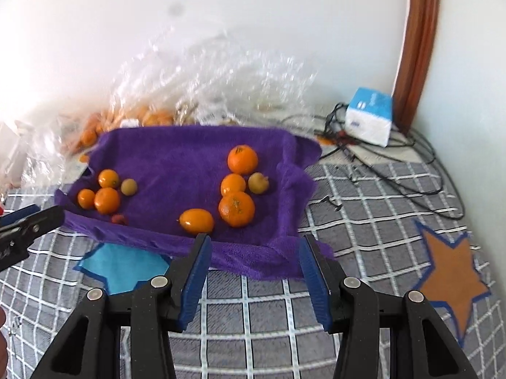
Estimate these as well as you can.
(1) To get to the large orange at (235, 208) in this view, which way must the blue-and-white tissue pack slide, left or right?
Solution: Left
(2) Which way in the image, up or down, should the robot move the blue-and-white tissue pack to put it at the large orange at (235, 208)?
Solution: Down
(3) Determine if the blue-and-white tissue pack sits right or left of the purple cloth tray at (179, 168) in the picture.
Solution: Right
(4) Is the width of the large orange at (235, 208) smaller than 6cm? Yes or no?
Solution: Yes
